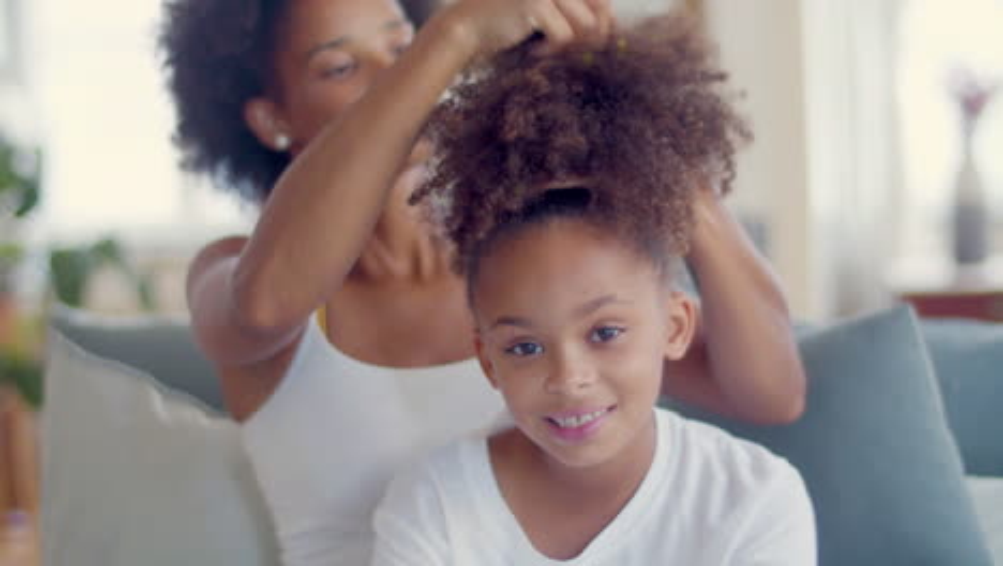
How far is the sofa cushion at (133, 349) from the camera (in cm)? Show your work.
Edge pixels: (52, 310), (219, 387)
Actual span: about 28.5 cm
Span in the image = sqrt((219 - 52)^2 + (387 - 310)^2) = 184 px
Focal length: about 1150 px
Distance from the camera = focal length * actual span / span in the image = 1150 * 28.5 / 184 = 178.1 cm
